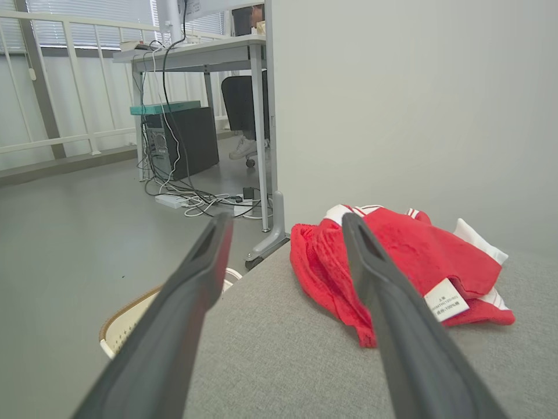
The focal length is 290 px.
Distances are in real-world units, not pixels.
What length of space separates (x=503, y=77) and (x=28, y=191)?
281.4 centimetres

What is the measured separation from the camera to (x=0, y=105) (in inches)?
77.58

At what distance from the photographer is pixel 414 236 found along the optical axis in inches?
10.91

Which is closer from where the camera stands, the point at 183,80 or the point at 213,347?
the point at 213,347

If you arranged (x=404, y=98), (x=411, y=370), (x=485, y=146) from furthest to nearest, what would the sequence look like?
(x=404, y=98) > (x=485, y=146) > (x=411, y=370)

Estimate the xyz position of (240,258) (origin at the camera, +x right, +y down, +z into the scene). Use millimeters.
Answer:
(-147, 192, 1122)

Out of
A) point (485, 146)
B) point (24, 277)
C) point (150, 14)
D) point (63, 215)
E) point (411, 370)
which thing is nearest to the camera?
point (411, 370)

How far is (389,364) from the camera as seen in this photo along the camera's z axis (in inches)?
2.57

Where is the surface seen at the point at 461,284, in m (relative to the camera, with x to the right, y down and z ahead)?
(0.162, 0.067, 0.242)

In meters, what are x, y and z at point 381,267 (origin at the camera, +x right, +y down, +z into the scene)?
(0.028, 0.016, 0.077)

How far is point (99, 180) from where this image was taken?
7.342 ft

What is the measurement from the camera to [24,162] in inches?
87.08

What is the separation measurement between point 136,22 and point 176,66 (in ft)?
4.423

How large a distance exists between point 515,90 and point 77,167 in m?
2.938

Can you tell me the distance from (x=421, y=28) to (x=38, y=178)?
2.853 metres

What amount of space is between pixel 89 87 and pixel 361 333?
2.792 meters

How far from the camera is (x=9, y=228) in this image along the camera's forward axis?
5.141 ft

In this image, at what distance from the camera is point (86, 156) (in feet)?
8.115

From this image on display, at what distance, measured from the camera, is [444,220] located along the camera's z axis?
72.0 centimetres

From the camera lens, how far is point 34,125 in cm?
214.3

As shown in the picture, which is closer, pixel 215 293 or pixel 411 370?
pixel 411 370

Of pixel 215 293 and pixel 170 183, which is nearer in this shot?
pixel 215 293

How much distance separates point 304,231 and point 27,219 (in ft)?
6.372
